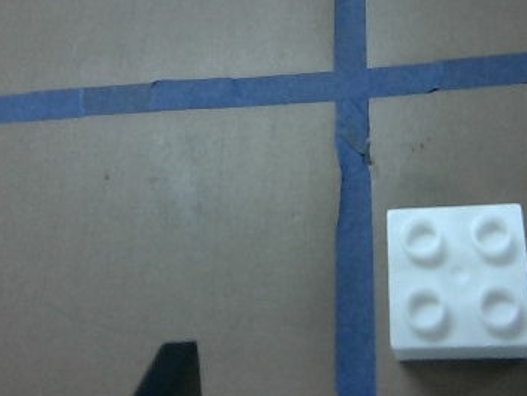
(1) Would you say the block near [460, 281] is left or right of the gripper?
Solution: right
